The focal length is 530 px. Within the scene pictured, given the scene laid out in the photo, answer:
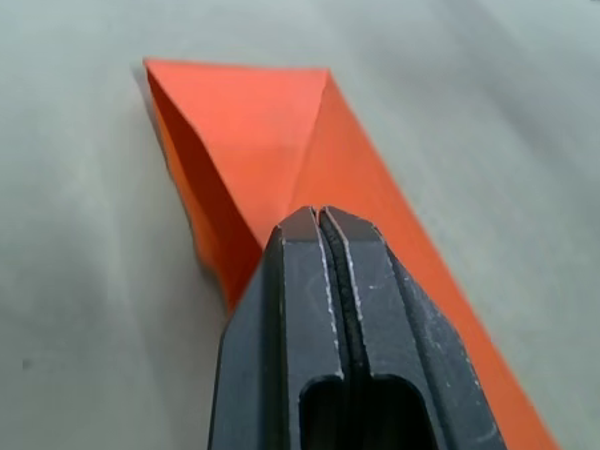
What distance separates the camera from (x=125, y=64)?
15.2 centimetres

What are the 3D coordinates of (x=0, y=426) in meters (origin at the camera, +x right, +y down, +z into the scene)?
(-0.054, 0.036, 0.093)

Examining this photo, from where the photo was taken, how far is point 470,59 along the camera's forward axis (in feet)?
0.824

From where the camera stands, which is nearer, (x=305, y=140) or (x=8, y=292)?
(x=8, y=292)

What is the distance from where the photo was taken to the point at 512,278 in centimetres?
18.0

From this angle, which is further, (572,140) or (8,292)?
(572,140)

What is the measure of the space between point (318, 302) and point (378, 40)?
0.604 feet

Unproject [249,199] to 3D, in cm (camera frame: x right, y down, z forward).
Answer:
(-1.3, -0.7, 13.3)

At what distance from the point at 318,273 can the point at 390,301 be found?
10 mm

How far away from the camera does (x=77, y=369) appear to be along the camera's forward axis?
4.08 inches

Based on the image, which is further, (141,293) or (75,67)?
(75,67)

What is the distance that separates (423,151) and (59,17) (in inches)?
5.18

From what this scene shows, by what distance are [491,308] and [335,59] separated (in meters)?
0.108

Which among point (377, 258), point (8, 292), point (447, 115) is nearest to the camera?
point (377, 258)

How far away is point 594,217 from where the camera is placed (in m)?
0.221

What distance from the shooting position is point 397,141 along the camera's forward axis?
0.630 feet

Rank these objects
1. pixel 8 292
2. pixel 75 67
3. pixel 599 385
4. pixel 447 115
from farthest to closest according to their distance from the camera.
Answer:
pixel 447 115
pixel 599 385
pixel 75 67
pixel 8 292

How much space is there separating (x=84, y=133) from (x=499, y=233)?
0.465ft

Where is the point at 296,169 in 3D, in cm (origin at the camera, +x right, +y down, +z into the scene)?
(-0.1, -1.5, 14.1)

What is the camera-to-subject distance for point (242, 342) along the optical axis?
0.216ft

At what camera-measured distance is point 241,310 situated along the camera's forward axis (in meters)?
0.071

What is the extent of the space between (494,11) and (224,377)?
299 millimetres

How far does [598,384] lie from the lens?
0.170 metres
